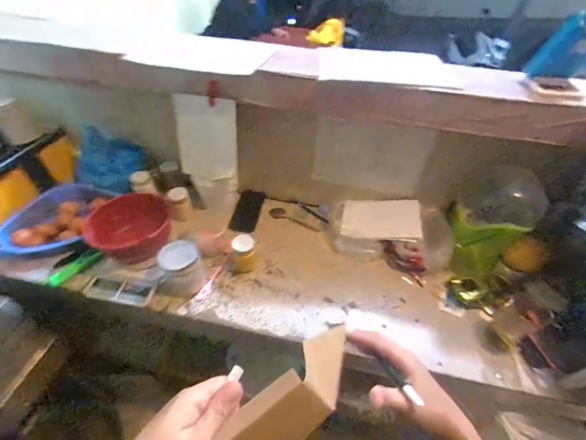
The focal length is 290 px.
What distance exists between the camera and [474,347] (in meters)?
0.624

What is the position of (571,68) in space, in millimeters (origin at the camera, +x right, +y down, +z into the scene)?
(675, -368, 699)

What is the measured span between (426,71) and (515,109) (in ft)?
1.185

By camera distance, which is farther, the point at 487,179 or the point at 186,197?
the point at 186,197

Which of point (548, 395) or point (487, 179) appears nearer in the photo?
point (548, 395)

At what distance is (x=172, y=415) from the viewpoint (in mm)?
249

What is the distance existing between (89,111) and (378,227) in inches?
35.49

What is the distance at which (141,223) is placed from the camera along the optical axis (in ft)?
2.284

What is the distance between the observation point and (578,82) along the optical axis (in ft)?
2.141

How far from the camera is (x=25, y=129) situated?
0.797 m

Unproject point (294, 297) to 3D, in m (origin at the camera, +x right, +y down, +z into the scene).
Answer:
(0.002, 0.185, 0.689)

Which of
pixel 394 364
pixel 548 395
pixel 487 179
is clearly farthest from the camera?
pixel 487 179

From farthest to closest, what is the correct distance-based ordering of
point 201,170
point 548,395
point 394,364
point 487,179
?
1. point 201,170
2. point 487,179
3. point 548,395
4. point 394,364

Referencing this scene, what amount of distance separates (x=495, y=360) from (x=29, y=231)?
1.116 meters

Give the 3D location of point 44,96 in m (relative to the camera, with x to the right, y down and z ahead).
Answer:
(-0.687, -0.340, 0.797)

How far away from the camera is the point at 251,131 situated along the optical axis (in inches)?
31.13

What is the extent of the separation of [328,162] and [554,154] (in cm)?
49.7

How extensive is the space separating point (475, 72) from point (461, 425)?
77.3 cm

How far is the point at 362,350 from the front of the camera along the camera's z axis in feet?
1.201

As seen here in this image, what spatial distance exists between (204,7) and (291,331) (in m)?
2.528

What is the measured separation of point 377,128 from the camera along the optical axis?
2.383 ft

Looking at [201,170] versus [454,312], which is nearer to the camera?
[454,312]

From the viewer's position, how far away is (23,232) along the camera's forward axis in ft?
2.317
